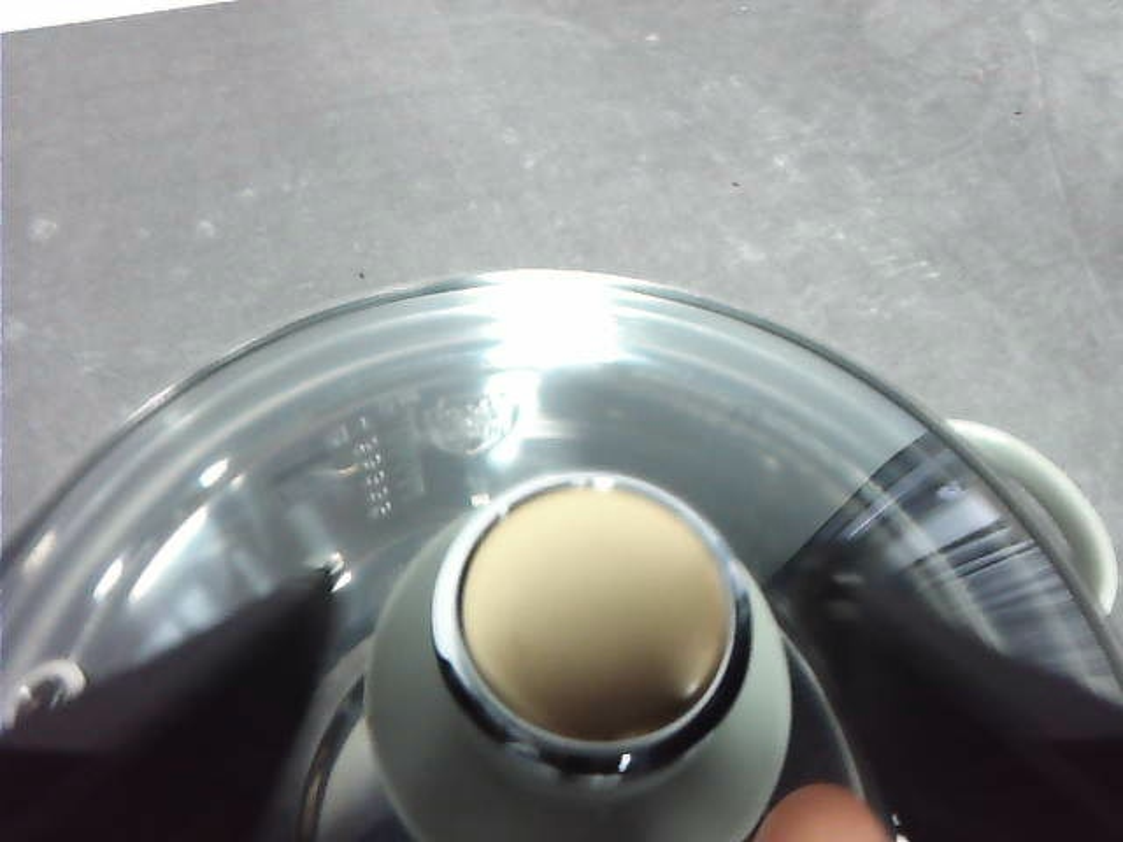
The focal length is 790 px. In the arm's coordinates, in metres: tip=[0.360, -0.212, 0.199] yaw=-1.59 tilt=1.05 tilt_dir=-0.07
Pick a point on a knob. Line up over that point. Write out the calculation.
Knob: pixel (593, 613)
Going straight down, the gripper lands at: (581, 613)
Error right in the picture ≈ 0.000 m
Error up in the picture ≈ -0.007 m
Picture right, in the arm's axes = (cos(yaw), sin(yaw)) = (cos(-1.59), sin(-1.59)) = (-0.019, -1.000)
Picture up, in the arm's axes = (-sin(yaw), cos(yaw)) = (1.000, -0.019)
Move = error right × picture right + error up × picture up = 0.000 × (-0.019, -1.000) + (-0.007) × (1.000, -0.019) = (-0.007, 0.000) m
Goal = tip + move = (0.360, -0.212) + (-0.007, 0.000) = (0.353, -0.212) m
Length of the move = √((-0.007)² + 0.000²) = 0.007 m
Already lined up (within 0.02 m)? 0.007 < 0.02, so yes
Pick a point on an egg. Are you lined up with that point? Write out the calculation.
Egg: pixel (823, 814)
Going straight down, the gripper lands at: (581, 613)
Error right in the picture ≈ 0.068 m
Error up in the picture ≈ -0.003 m
Picture right, in the arm's axes = (cos(yaw), sin(yaw)) = (cos(-1.59), sin(-1.59)) = (-0.019, -1.000)
Picture up, in the arm's axes = (-sin(yaw), cos(yaw)) = (1.000, -0.019)
Move = error right × picture right + error up × picture up = 0.068 × (-0.019, -1.000) + (-0.003) × (1.000, -0.019) = (-0.004, -0.068) m
Goal = tip + move = (0.360, -0.212) + (-0.004, -0.068) = (0.356, -0.280) m
Length of the move = √((-0.004)² + (-0.068)²) = 0.068 m
Lined up (within 0.02 m)? 0.068 ≥ 0.02, so no
